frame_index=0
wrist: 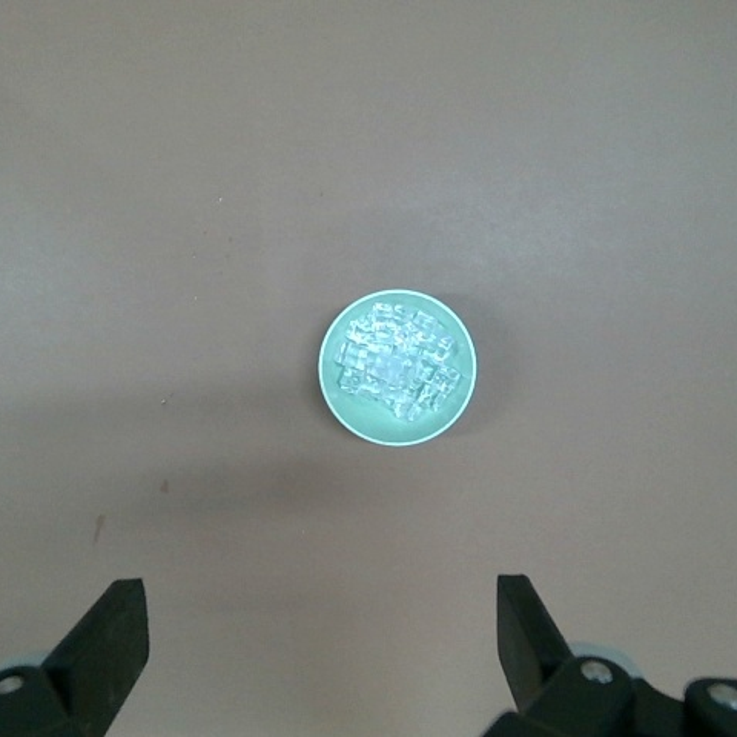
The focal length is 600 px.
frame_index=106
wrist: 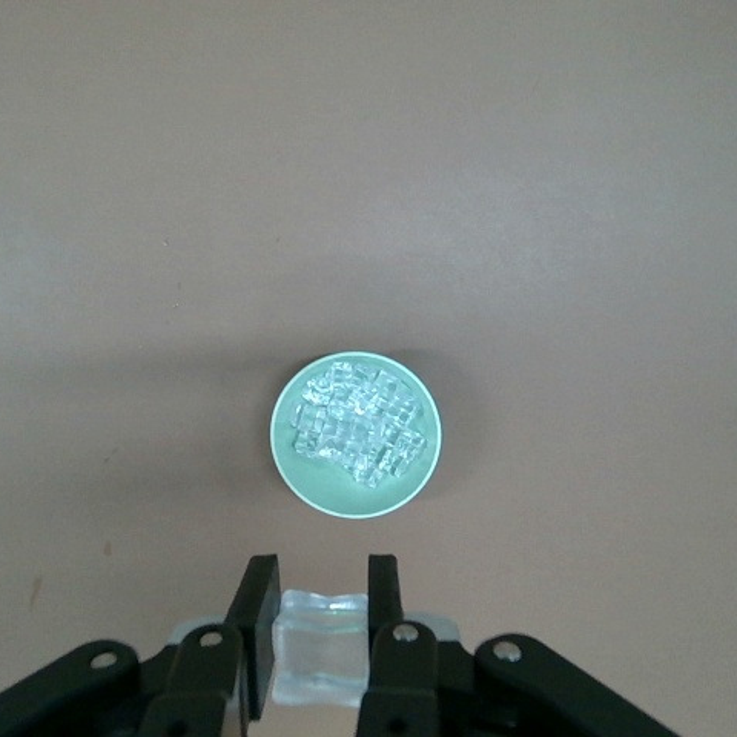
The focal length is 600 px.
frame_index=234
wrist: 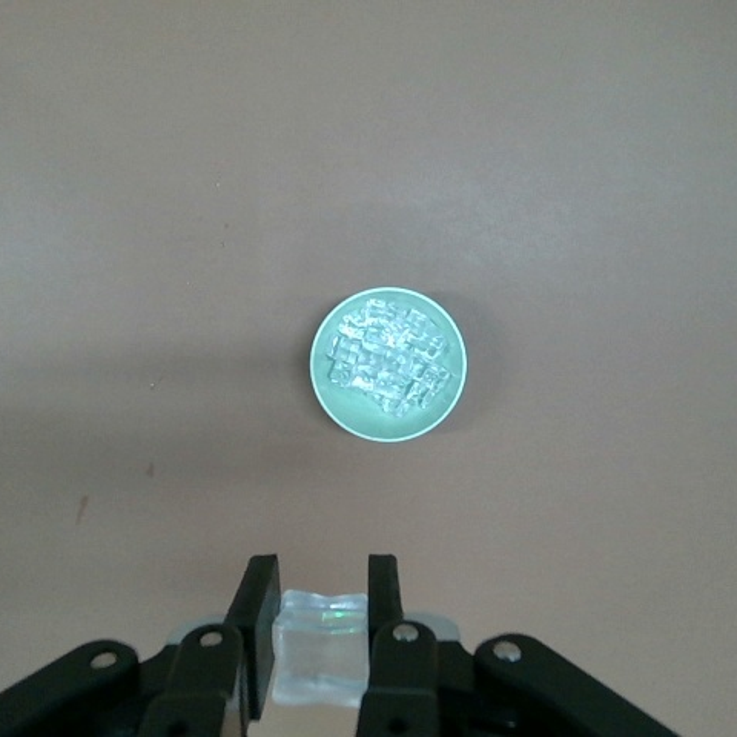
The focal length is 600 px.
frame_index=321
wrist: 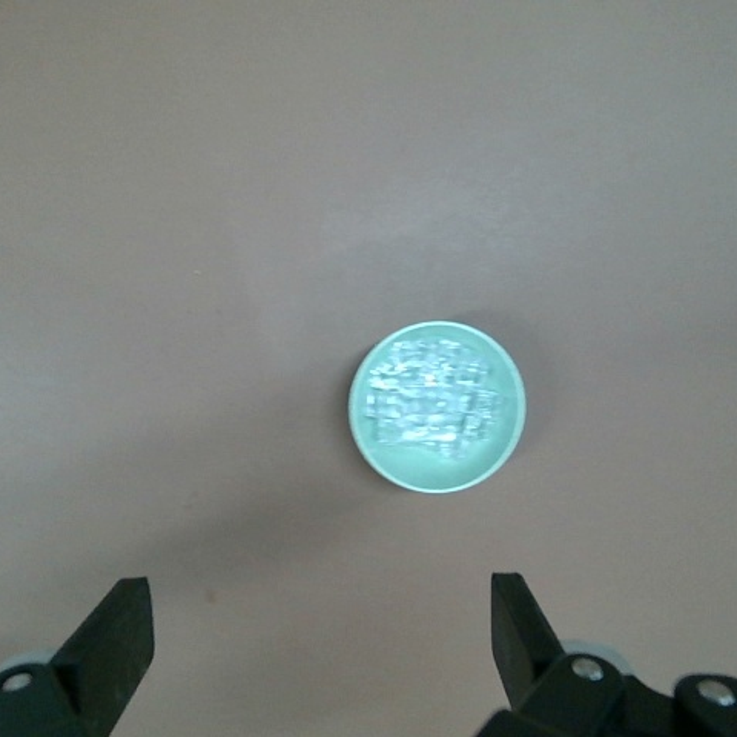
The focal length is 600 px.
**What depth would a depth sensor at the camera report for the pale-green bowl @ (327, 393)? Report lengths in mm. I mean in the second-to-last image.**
approx. 536 mm

